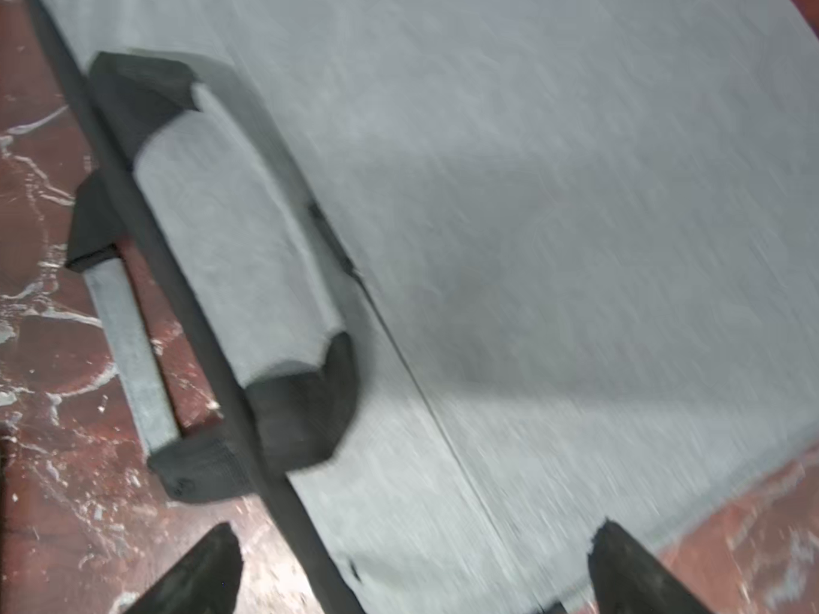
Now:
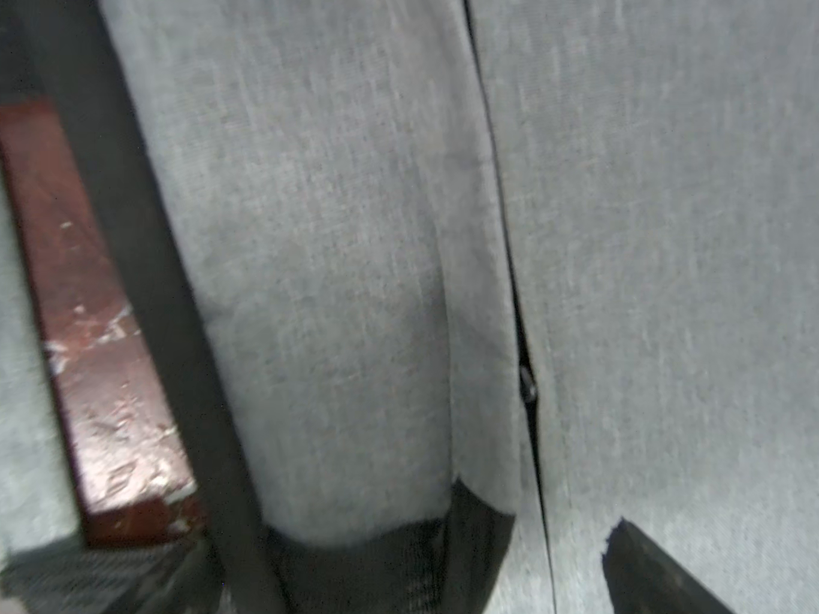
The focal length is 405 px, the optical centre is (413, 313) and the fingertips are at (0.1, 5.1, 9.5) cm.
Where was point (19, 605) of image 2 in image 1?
[157, 477]
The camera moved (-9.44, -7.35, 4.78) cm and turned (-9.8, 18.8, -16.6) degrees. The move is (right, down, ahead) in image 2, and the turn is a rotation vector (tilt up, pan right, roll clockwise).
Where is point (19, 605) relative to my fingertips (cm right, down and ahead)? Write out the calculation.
In image 1: (157, 477)
Lens distortion: small
With the camera's turn undone = (157, 477) rotated by (9.8, -18.8, 16.6) degrees = (-110, 319)
Disparity in y = 319 - 605 = -286 px
Pixels from centre = 319 - 313 = 6 px
Depth = (focal length * move down - pixels from centre * move ahead) / disparity = (405 * (-7.35) - 6 * 4.78) / (-286) = (-2976.75 - 28.68) / (-286) = -3005.43 / (-286) = 10.5 cm
Right of the camera: about -10.2 cm
Down from the camera: about 7.1 cm
Offset = (right, down, depth) - fingertips = (-10.2, 7.1, 10.5) - (0.1, 5.1, 9.5) = (-10.3, 2.0, 1.0) cm
Between the fingers? no
